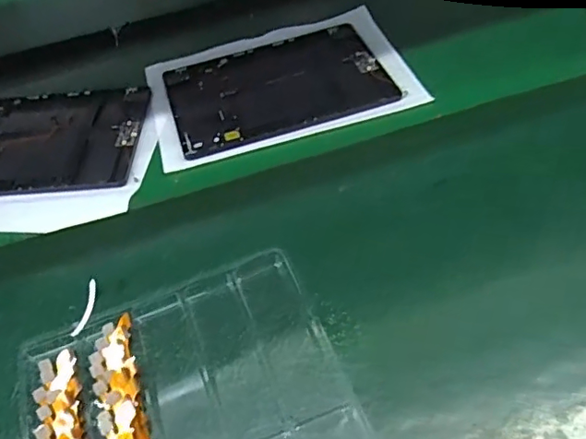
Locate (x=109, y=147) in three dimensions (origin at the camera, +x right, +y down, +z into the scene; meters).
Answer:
(-0.195, -0.077, 0.567)

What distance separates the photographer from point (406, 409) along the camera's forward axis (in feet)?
1.196

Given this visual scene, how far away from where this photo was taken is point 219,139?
558mm

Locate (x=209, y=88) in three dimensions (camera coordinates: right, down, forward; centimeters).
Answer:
(-9.6, -15.2, 61.8)

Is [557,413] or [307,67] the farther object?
[307,67]

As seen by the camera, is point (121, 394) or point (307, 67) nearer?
point (121, 394)

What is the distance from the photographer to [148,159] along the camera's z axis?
551 mm

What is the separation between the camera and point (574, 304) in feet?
1.369

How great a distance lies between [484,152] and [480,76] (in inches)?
5.08

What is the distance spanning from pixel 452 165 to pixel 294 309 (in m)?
0.204

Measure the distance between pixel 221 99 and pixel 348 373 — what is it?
13.90 inches

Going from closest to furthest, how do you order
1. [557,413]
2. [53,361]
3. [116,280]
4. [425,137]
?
[557,413] < [53,361] < [116,280] < [425,137]

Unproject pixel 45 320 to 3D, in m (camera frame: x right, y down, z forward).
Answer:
(-0.199, 0.081, 0.428)

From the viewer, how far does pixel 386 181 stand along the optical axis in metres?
0.494

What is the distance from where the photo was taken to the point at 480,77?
57.8 cm

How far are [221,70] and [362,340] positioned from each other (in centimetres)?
38.5

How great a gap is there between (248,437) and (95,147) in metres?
0.359

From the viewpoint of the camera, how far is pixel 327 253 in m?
0.446

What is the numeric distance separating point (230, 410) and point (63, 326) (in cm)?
15.6

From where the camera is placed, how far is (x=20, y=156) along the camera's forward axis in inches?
22.72

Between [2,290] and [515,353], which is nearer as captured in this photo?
[515,353]

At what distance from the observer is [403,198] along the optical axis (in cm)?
48.1

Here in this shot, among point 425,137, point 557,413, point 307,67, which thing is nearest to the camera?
point 557,413
